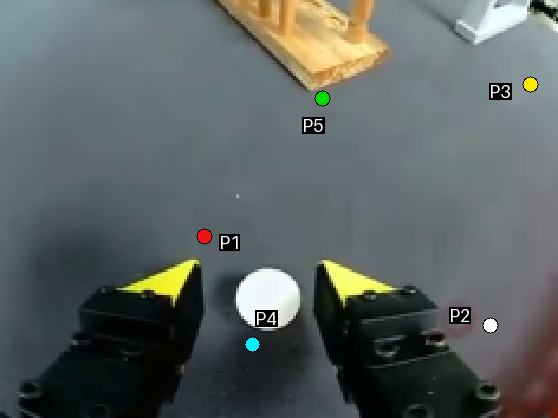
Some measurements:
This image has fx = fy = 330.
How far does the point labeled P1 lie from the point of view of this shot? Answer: ~14.5cm
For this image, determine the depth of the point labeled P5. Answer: ~18.7cm
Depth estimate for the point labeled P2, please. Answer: ~12.4cm
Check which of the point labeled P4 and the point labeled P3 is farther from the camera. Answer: the point labeled P3
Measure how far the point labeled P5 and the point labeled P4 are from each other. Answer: ~14.1cm
